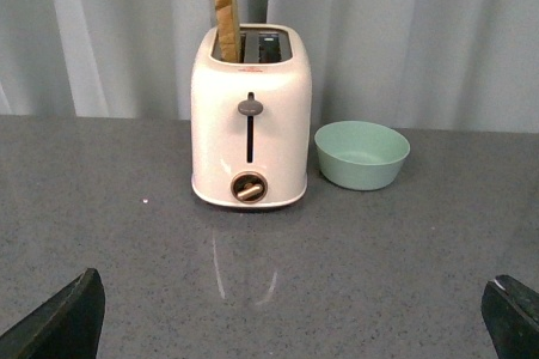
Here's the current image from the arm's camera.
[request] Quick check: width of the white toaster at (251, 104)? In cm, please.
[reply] Best guess: 12.1cm.
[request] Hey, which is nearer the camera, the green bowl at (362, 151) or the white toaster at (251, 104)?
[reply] The white toaster, by the look of it.
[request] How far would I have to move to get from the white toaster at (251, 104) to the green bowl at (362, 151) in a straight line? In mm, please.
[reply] About 267mm.
